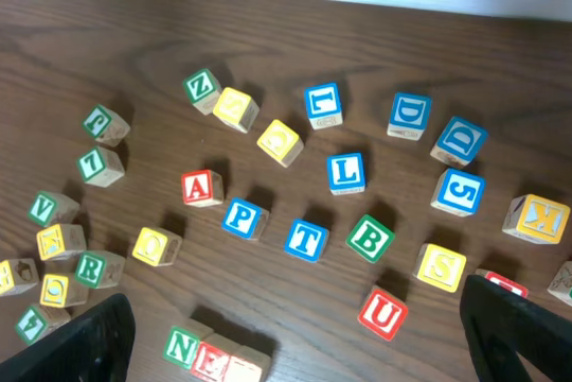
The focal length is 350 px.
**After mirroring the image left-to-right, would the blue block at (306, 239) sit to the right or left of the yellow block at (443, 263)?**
right

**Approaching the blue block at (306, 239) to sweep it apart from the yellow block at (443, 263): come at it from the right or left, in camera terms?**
right

